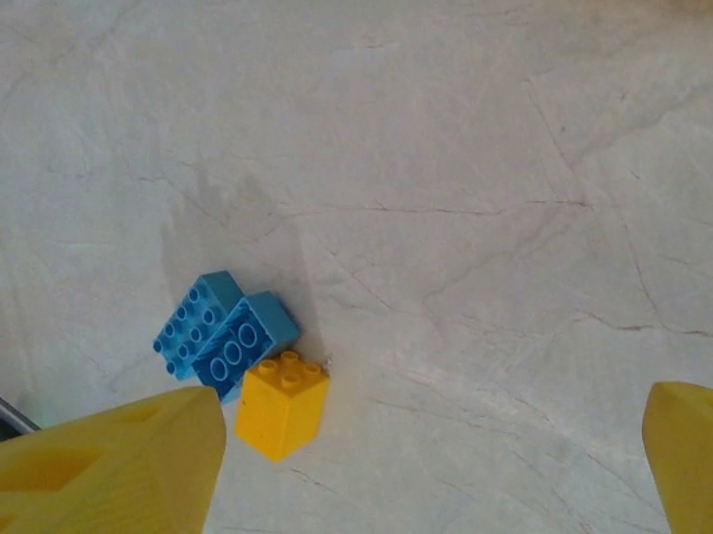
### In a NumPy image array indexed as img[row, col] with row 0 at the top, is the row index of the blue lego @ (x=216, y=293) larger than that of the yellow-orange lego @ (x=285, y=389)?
no

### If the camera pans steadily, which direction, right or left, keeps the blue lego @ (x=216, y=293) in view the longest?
left

